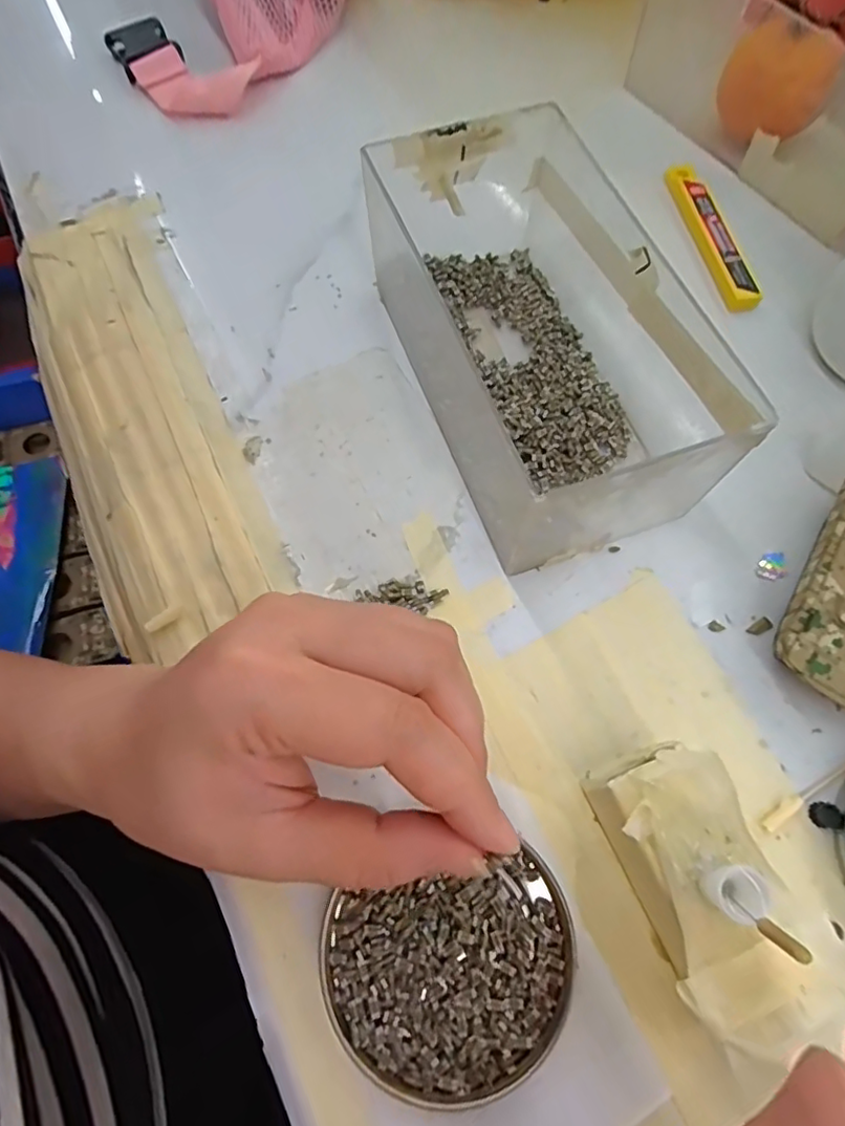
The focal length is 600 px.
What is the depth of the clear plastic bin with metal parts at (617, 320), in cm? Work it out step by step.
Edges: (474, 120), (659, 525)
Real span ≈ 19.1 cm
Apparent span = √((659 - 474)² + (525 - 120)²) = 445 px
Depth = focal length · real span / apparent span = 600 · 19.1 / 445 = 25.8 cm
